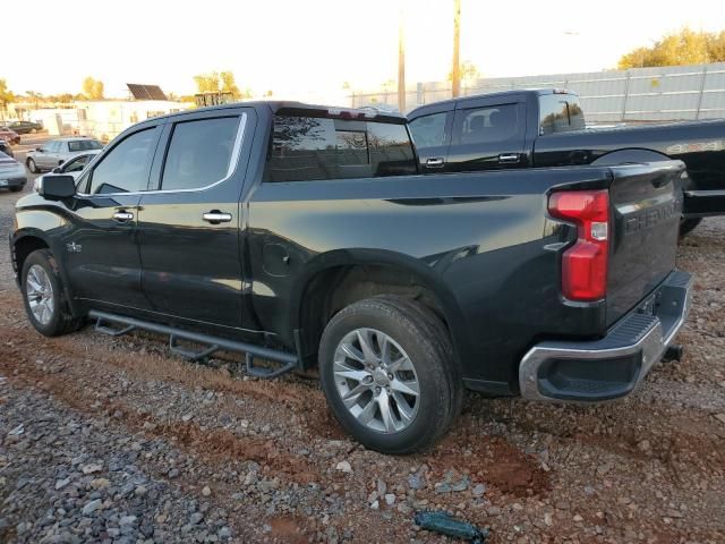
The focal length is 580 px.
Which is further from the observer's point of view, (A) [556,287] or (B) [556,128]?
(B) [556,128]

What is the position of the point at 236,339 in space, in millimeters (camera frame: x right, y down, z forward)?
(-839, 448, 3867)

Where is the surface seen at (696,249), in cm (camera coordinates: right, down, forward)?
(429, -28, 748)

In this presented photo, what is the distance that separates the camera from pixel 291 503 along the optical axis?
278 centimetres

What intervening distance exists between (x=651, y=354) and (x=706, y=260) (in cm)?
511

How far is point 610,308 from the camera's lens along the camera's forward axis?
8.41 feet

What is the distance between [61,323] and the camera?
16.7ft

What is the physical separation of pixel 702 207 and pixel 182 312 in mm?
5623

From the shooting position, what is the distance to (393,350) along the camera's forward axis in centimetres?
303

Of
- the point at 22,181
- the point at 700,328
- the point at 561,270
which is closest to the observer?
the point at 561,270

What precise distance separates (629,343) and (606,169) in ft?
2.45

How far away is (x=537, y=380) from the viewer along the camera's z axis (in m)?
2.57

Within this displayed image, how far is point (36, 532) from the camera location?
2588 millimetres

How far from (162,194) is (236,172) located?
0.71 metres

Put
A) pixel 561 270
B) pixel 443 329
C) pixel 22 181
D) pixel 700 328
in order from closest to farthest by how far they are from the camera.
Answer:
1. pixel 561 270
2. pixel 443 329
3. pixel 700 328
4. pixel 22 181

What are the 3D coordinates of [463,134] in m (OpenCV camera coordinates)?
(1.30, -1.77, 7.47)

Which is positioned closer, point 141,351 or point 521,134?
point 141,351

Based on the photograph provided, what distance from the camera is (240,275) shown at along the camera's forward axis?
357cm

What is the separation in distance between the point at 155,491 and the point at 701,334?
417 centimetres

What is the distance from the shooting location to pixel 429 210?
9.10 feet

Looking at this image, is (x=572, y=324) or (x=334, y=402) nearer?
(x=572, y=324)

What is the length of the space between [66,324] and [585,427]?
4296 mm

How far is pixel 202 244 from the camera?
146 inches
